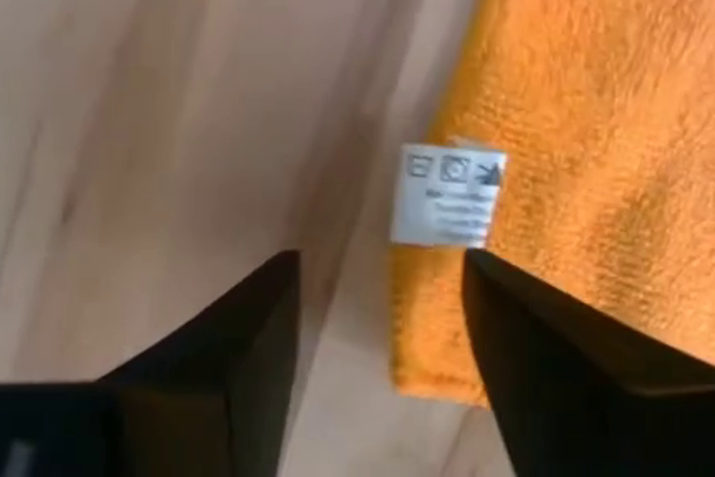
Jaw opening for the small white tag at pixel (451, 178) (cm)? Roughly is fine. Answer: About 2 centimetres.
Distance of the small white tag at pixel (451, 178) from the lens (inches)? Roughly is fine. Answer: 4 inches from the camera.
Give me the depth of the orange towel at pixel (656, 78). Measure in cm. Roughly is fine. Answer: Maybe 11 centimetres.
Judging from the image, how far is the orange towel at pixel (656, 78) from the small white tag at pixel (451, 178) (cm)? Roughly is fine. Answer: I'd say 5 centimetres.
